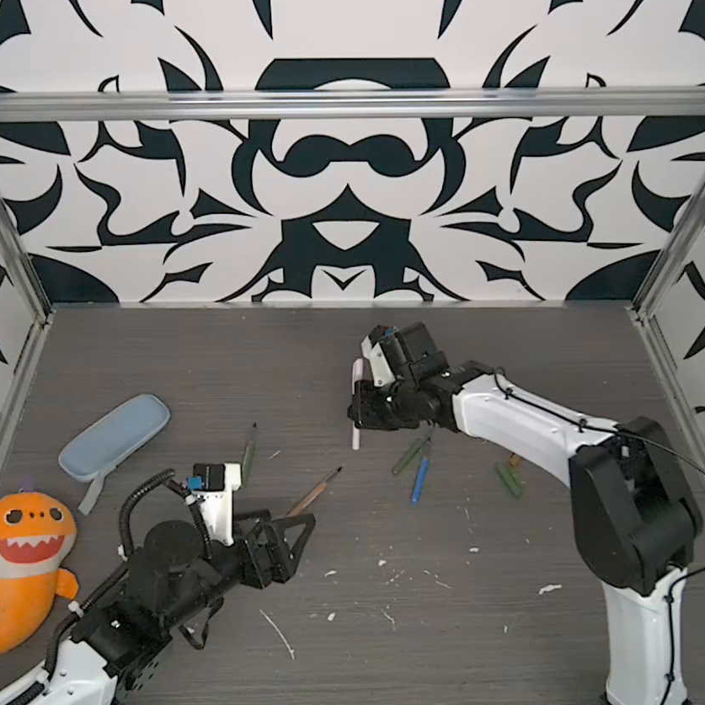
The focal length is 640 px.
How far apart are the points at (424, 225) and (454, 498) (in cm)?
49.5
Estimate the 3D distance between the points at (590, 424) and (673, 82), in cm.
66.4
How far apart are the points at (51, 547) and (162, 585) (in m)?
0.32
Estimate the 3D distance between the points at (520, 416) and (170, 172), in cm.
73.5
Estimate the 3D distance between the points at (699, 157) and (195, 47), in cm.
82.5
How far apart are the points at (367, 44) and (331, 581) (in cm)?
76.7
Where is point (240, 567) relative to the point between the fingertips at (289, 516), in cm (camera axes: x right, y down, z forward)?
-5.0, 3.7, -8.8
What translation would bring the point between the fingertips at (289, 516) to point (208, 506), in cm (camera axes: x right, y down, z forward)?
-8.8, -2.8, -7.5
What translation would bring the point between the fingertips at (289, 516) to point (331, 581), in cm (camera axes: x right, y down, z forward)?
5.5, 11.3, 10.0
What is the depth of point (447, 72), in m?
0.95
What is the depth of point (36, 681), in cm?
53.4
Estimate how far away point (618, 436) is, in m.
0.58
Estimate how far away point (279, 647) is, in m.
0.84
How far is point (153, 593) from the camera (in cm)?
60.5
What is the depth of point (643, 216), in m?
1.15
